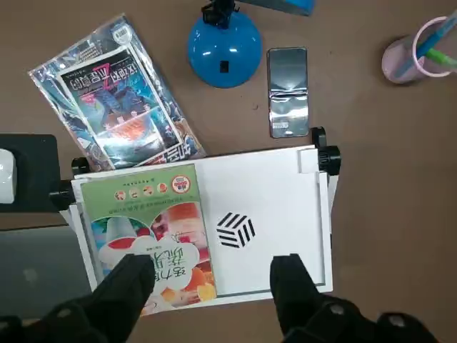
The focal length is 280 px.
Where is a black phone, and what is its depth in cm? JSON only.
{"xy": [288, 91], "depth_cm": 53.3}
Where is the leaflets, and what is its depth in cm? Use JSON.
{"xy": [121, 99], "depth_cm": 51.4}
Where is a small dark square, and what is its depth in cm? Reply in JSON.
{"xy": [223, 66], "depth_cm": 49.6}
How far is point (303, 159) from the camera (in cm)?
43.6
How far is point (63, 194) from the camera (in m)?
0.432
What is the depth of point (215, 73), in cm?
52.2
